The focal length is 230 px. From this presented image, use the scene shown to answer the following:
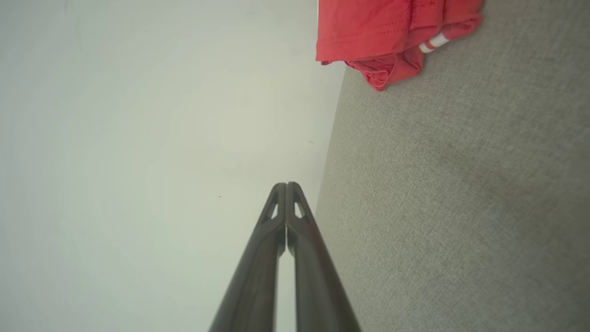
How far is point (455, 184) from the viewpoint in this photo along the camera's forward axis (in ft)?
0.50

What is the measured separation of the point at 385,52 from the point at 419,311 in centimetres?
21.7

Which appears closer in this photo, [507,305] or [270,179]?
[507,305]

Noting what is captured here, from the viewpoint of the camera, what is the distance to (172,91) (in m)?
0.50

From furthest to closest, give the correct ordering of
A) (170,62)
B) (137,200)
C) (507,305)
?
(137,200), (170,62), (507,305)

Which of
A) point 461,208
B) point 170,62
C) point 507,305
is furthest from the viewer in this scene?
point 170,62

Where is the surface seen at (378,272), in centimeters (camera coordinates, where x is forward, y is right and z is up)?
(23.2, 8.7, -9.3)

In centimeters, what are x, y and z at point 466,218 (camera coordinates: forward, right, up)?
(14.4, 11.2, -2.3)

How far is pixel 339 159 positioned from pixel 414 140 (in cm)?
17.8

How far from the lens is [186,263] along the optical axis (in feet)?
2.21

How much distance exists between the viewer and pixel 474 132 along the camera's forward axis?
0.14 metres

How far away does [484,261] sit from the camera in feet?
0.43

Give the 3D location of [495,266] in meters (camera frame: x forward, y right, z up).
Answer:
(0.124, 0.115, -0.048)

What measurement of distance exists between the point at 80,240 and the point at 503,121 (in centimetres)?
88.4

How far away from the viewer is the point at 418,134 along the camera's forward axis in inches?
7.50

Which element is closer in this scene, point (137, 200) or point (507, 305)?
point (507, 305)

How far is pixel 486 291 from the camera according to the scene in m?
0.13

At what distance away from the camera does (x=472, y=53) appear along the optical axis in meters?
0.15

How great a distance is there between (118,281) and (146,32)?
27.11 inches

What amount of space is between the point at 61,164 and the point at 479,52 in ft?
2.56

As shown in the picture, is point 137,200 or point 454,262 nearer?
point 454,262

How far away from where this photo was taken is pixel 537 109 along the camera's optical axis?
4.30 inches

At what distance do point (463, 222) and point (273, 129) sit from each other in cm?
47.1
